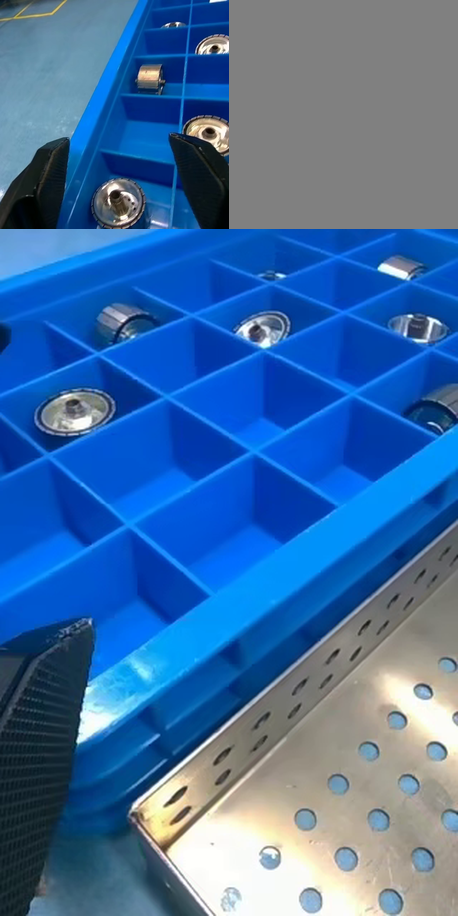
1. Compare the depth of the roller at [118, 206] and point [190, 51]; which is closer to the camera?
The roller at [118, 206].
2. How far into the scene is point [141, 89], counting from the camera?
Roughly 20.6 cm.
3. Camera distance of point [227, 191]?
Roughly 6.4 cm.
